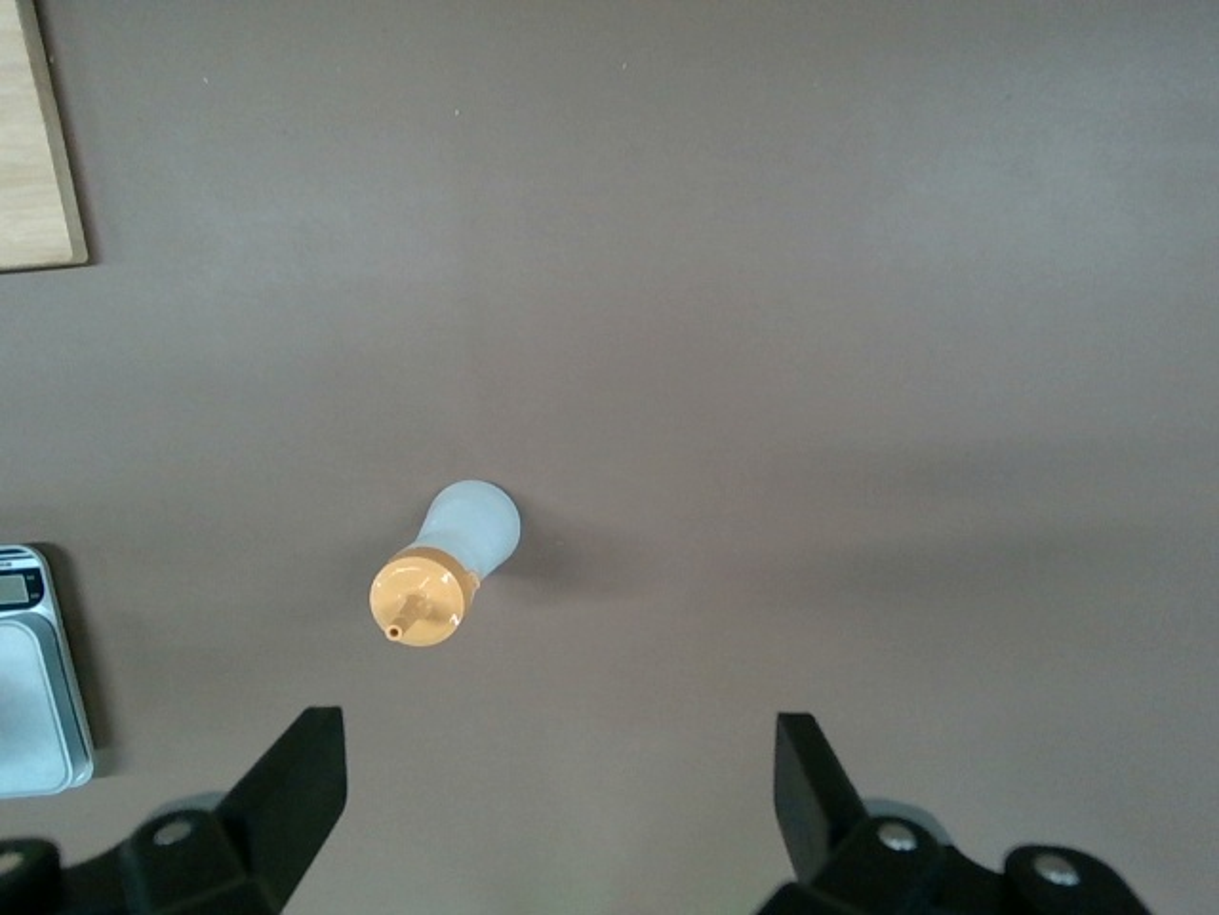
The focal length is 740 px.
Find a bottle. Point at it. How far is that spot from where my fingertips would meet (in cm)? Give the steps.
Where the fingertips would meet: pixel (565, 729), depth ≈ 16.4 cm
Bottle: pixel (421, 595), depth ≈ 40.0 cm
Ahead = object depth - fingertip depth = 40.0 - 16.4 = 23.6 cm
Right of the fingertips ≈ -9.4 cm
Down from the fingertips ≈ 1.4 cm
Total distance = sqrt(ahead^2 + right^2 + down^2) = sqrt(23.6^2 + (-9.4)^2 + 1.4^2) = 25.4 cm
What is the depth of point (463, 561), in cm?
42.5
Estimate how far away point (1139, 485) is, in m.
0.545
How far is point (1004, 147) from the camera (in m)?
0.501
